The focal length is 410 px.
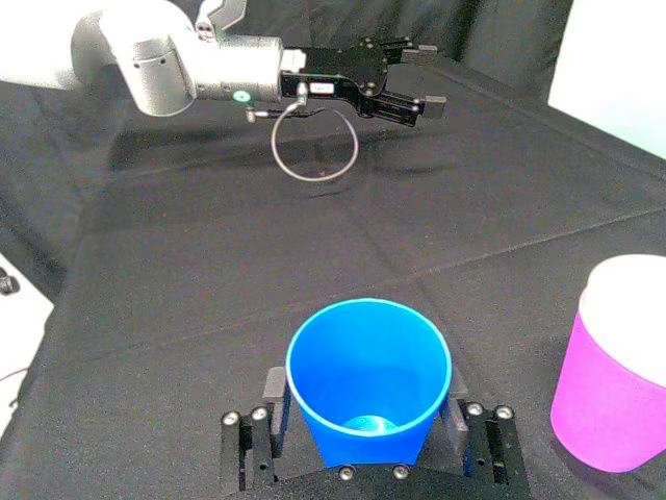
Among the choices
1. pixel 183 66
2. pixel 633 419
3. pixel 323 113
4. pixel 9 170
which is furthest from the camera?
pixel 9 170

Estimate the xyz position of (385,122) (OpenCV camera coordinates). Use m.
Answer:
(0.065, -0.180, 0.550)

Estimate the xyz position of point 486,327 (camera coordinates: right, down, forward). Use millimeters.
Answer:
(99, 47, 271)

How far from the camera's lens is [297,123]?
0.558 m

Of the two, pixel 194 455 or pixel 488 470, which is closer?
pixel 488 470

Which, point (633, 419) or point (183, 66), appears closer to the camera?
point (633, 419)

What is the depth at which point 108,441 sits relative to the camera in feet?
0.727

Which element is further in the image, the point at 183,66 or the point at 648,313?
the point at 183,66

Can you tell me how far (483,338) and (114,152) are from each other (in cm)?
49.0

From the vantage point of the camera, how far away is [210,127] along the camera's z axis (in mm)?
564

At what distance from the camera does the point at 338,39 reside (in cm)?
74.7

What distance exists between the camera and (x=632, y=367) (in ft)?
0.488

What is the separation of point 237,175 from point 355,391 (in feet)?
1.048

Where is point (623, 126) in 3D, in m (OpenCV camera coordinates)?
(0.535, -0.243, 0.757)

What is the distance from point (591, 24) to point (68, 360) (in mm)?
984

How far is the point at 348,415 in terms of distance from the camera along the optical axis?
0.676 feet

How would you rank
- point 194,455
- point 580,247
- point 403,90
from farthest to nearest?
point 403,90, point 580,247, point 194,455

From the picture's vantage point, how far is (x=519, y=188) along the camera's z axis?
0.405 m

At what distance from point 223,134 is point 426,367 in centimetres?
46.3

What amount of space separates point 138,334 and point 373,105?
0.867 feet

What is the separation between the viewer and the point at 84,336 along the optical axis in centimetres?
28.1

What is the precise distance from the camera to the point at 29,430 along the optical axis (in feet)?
0.751

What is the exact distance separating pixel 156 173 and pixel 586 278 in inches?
17.26
